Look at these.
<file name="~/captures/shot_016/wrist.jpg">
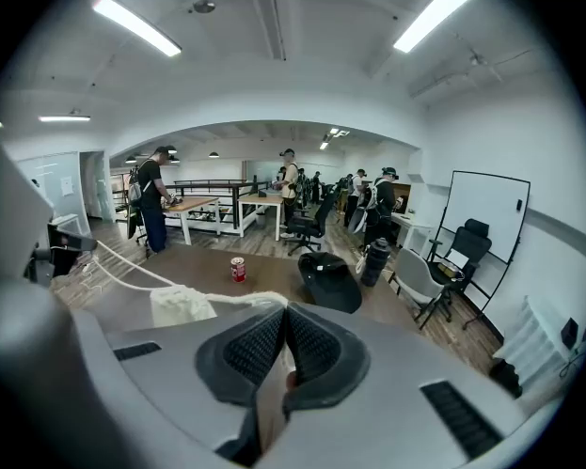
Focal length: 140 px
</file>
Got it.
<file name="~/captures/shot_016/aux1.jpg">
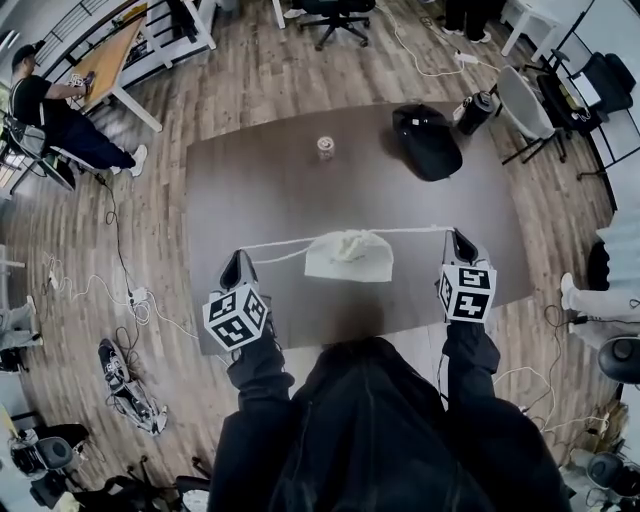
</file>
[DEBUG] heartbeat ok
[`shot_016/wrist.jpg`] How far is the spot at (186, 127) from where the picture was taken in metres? 1.87
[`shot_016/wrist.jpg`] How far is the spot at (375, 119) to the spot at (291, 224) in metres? 2.30
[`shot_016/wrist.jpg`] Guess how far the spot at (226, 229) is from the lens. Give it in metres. 2.67
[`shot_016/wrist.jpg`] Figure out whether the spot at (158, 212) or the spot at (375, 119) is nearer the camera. spot at (158, 212)
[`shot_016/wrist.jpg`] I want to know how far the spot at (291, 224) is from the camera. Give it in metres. 2.19
